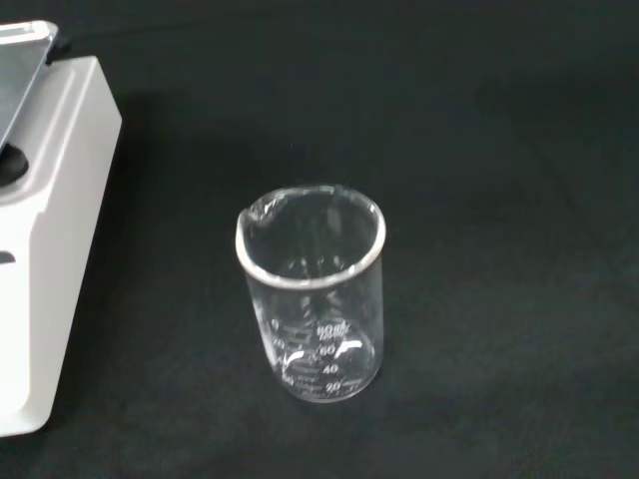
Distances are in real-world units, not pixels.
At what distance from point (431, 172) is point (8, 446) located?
0.817 ft

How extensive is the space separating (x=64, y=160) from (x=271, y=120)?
142 millimetres

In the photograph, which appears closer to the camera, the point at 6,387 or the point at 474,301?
the point at 6,387

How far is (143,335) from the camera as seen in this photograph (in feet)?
0.929

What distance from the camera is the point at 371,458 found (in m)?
0.229

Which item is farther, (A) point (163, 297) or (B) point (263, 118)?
(B) point (263, 118)

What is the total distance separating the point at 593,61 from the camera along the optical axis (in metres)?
0.425

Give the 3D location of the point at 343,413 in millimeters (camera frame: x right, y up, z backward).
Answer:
(9, -69, -244)

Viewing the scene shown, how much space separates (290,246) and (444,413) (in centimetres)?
9.0

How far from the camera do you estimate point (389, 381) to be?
253 mm

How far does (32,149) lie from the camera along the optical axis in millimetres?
303

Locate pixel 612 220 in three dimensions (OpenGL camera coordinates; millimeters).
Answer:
(146, 10, -311)

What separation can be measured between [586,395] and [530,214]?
0.108m

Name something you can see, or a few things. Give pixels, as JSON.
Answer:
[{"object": "beaker", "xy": [313, 293]}]

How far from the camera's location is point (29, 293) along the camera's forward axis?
25.2 centimetres

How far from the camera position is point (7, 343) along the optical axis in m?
0.241

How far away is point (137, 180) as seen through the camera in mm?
372
